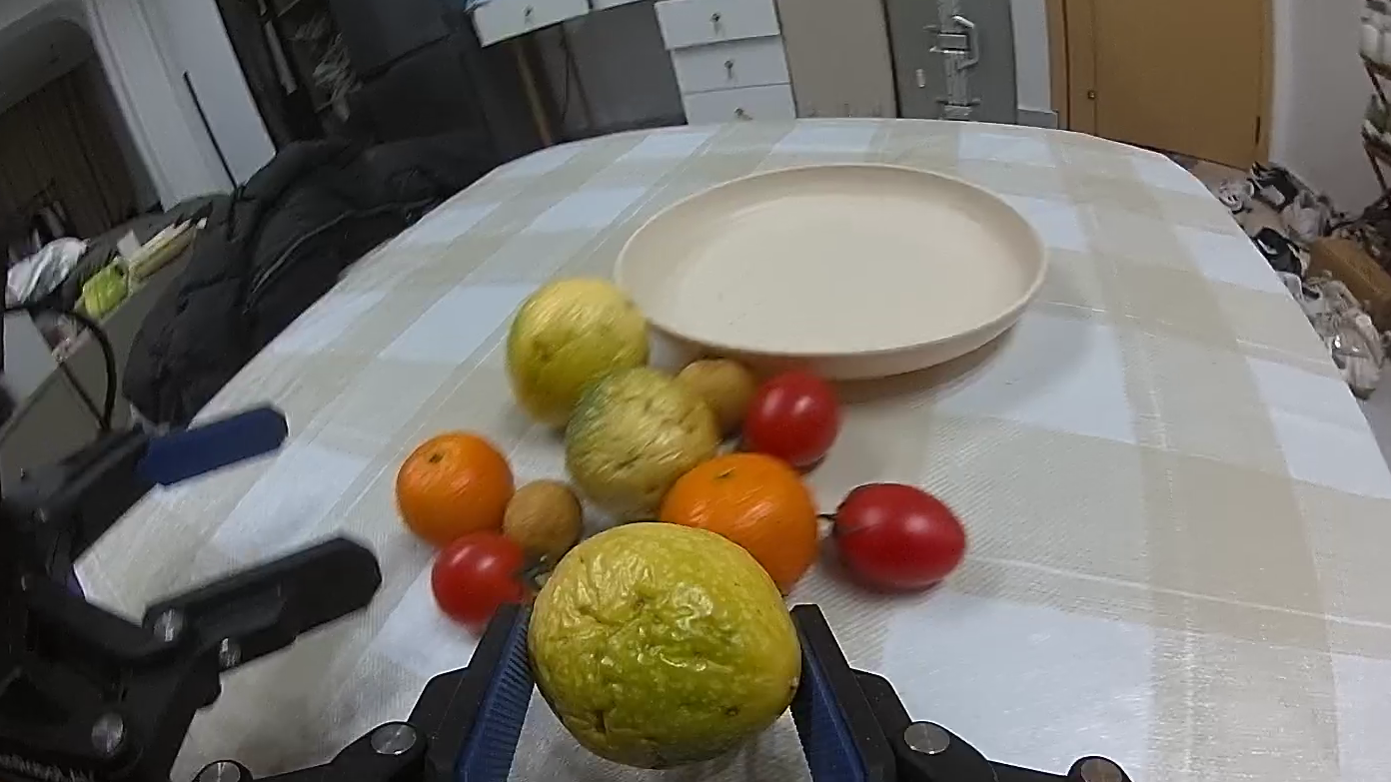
Q: For the small red tomato at <897, 536> to end up at the wrinkled yellow-green citrus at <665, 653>, does it shift right or left?
A: Left.
Q: I need the round tomato at <476, 576> at the small red tomato at <897, 536>. Do I move it left or right in the picture?
A: Right.
Q: The cream plate at <836, 270> doesn't move, so does the small red tomato at <897, 536> have to travel farther from the camera or closer to the camera to get to it?
A: Farther.
